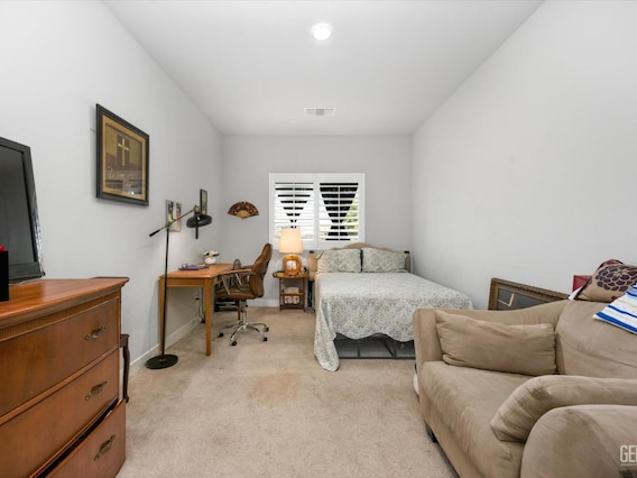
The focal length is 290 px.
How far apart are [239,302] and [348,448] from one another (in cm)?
218

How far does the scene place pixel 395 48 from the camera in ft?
8.93

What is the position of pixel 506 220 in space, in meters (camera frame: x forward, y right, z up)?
(2.68, 1.66, 0.16)

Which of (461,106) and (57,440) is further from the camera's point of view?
(461,106)

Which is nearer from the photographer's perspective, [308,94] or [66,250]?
[66,250]

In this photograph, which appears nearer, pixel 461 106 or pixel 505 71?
pixel 505 71

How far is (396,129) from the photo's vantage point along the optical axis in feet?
15.9

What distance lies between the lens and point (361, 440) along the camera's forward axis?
1.74 meters

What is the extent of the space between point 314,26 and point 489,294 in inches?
111

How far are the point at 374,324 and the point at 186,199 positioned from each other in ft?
8.57

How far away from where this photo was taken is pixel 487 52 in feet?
9.25

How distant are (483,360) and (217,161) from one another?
4.44 meters

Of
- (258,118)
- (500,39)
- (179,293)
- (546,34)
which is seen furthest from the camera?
(258,118)

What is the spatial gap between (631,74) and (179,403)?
3.41 m

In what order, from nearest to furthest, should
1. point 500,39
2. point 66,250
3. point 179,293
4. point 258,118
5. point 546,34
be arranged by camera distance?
point 66,250 → point 546,34 → point 500,39 → point 179,293 → point 258,118

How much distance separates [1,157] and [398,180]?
484 cm

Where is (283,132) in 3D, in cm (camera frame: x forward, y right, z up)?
(490, -61, 179)

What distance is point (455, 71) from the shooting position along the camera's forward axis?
3146 mm

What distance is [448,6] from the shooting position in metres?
2.21

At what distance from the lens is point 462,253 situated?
3444 millimetres

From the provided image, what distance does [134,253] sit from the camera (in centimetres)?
246

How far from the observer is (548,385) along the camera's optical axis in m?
0.92

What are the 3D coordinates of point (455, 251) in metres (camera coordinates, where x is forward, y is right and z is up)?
(3.61, 1.65, -0.16)
